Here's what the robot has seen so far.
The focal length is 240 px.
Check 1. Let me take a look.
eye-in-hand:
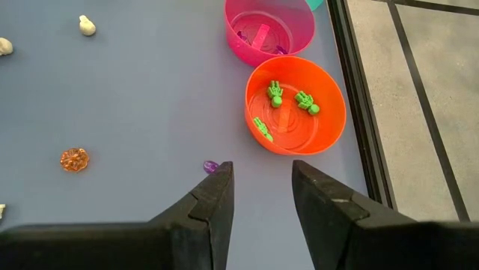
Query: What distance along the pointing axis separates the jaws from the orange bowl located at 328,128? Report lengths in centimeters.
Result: 17.6 cm.
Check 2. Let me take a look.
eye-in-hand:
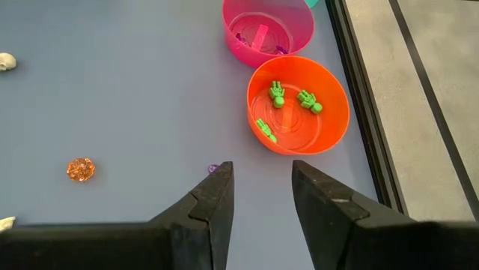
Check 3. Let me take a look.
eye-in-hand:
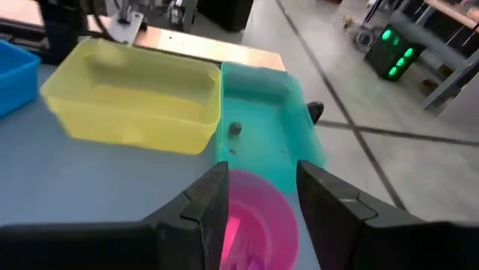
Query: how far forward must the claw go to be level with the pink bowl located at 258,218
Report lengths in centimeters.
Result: 13.0 cm.
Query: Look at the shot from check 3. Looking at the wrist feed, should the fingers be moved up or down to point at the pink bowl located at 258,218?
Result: Down.
